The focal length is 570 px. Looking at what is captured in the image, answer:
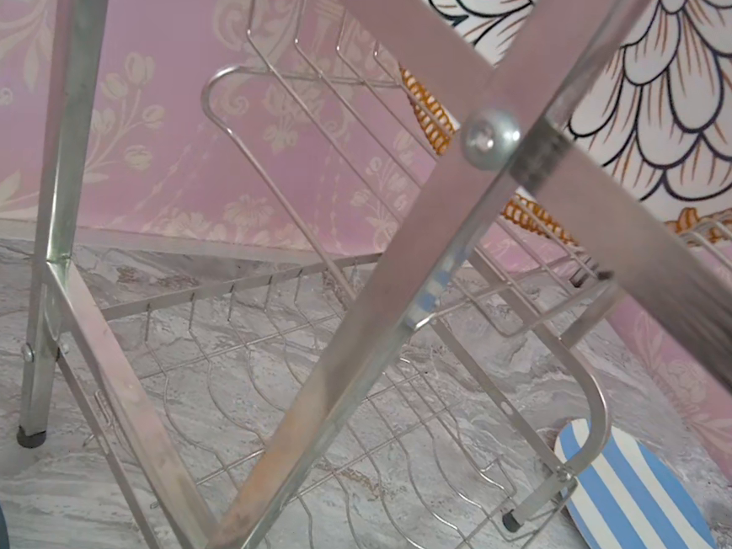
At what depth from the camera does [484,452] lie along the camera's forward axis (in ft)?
1.76

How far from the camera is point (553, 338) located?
1.413 feet

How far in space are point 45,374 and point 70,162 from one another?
13.3 cm

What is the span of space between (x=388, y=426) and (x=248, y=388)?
13.0 centimetres

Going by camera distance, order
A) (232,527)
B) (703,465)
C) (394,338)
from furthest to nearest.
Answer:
(703,465), (232,527), (394,338)

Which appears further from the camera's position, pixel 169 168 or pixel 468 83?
pixel 169 168

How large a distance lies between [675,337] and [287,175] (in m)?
0.50

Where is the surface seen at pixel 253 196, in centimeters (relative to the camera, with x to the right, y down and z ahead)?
(-11.4, -7.1, 57.3)

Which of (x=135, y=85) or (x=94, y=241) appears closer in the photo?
(x=135, y=85)

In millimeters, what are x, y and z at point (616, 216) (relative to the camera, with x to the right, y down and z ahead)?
(43, -9, 99)

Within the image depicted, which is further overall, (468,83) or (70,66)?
(70,66)

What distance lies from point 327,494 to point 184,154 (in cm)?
30.2

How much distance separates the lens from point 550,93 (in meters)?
0.09

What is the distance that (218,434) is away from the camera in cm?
41.3

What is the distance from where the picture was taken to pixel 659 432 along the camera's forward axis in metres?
0.71

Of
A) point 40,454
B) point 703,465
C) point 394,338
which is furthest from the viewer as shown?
point 703,465

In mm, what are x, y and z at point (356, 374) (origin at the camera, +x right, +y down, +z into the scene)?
(-2, 22, 132)

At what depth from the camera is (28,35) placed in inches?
15.86

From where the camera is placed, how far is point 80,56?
210 mm

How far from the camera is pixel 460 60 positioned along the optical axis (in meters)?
0.11

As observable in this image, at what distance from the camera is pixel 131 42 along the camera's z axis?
1.421ft

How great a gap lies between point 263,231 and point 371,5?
0.49 m
